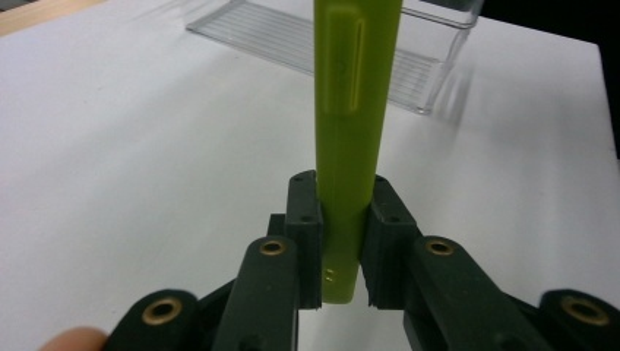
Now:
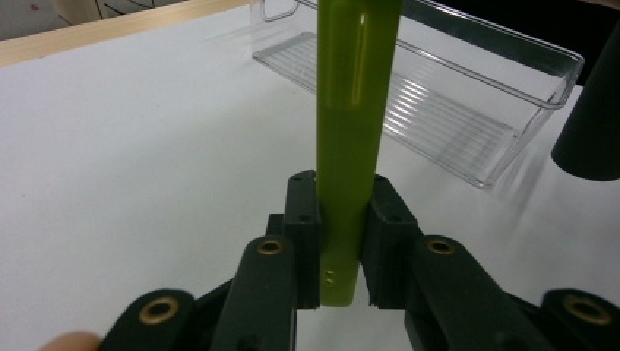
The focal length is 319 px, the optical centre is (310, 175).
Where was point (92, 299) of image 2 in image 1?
[90, 273]
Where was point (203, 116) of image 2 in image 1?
[152, 92]
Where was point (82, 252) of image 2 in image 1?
[65, 236]
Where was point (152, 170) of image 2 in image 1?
[114, 150]
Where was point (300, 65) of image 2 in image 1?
[236, 31]
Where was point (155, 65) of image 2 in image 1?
[84, 50]
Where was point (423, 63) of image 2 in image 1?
hidden
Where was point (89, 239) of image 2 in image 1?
[68, 223]
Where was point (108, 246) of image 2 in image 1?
[91, 225]
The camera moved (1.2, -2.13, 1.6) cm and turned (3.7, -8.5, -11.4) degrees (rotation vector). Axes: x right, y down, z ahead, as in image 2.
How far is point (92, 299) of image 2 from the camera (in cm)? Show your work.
Same point in image 1: (90, 273)
Lens distortion: small
Without the rotation = (90, 273) rotated by (-3.7, 8.5, 11.4) degrees = (135, 248)
Parallax in y = 248 − 299 = -51 px
Pixels from centre = 248 − 175 = 73 px
Depth = (focal length × move down − pixels from centre × move ahead) ÷ parallax = (319 × (-2.13) − 73 × 1.6) ÷ (-51) = (-679.47 − 116.8) ÷ (-51) = -796.27 ÷ (-51) = 15.6 cm
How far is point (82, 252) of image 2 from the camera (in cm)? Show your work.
Same point in image 1: (65, 236)
Lens distortion: small
Without the rotation = (65, 236) rotated by (-3.7, 8.5, 11.4) degrees = (123, 209)
Parallax in y = 209 − 252 = -43 px
Pixels from centre = 209 − 175 = 34 px
Depth = (focal length × move down − pixels from centre × move ahead) ÷ parallax = (319 × (-2.13) − 34 × 1.6) ÷ (-43) = (-679.47 − 54.4) ÷ (-43) = -733.87 ÷ (-43) = 17.1 cm
